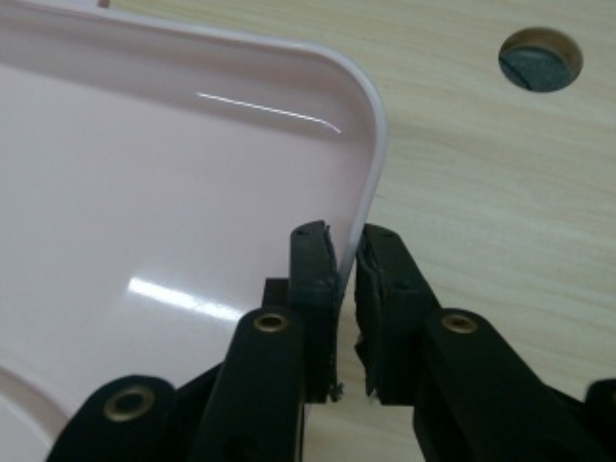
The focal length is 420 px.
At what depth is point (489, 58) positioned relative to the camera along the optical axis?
0.273m

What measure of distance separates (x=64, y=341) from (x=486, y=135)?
0.843 feet

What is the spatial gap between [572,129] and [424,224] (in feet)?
0.354

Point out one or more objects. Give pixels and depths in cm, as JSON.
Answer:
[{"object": "lid", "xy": [91, 193], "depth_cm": 19.6}]

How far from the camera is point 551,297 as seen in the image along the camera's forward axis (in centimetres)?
22.6

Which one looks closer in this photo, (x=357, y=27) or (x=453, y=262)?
(x=453, y=262)

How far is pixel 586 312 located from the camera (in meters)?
0.222

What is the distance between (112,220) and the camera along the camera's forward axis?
0.193 meters

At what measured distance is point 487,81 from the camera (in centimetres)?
26.8

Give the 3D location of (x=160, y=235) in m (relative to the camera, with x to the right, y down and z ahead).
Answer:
(-0.066, 0.002, 0.187)

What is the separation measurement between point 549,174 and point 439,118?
7.3 cm

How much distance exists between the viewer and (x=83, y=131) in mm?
196

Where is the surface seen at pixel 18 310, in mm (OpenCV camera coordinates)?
(-139, 38, 199)

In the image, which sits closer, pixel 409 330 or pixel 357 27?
pixel 409 330

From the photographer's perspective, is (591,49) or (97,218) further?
(591,49)

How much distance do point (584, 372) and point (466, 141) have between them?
0.142 m

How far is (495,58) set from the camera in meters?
0.273

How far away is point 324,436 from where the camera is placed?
22.2cm
